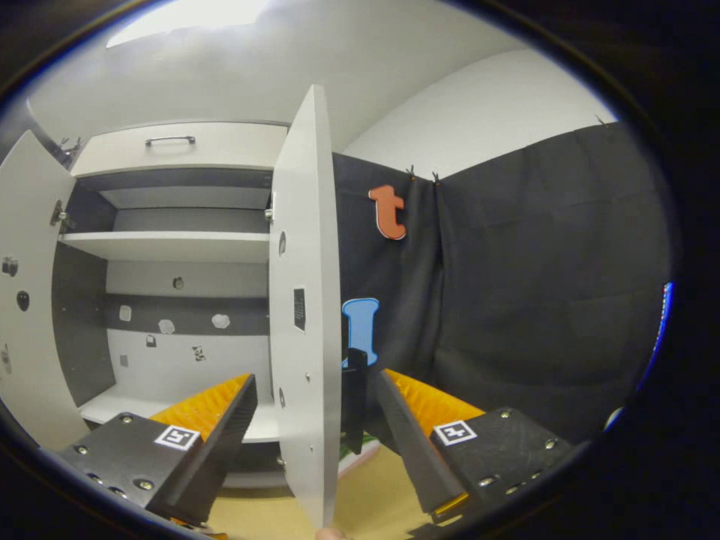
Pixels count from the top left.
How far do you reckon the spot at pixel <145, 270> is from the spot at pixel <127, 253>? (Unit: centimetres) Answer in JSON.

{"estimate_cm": 12.2}

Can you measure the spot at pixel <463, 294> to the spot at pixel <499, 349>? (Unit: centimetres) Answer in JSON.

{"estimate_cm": 28.6}

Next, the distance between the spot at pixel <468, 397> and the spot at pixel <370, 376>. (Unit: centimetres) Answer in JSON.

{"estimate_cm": 42.2}

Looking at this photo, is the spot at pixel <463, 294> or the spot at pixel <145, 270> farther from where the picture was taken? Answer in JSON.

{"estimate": "spot at pixel <463, 294>"}

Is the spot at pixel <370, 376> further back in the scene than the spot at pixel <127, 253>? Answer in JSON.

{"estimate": true}

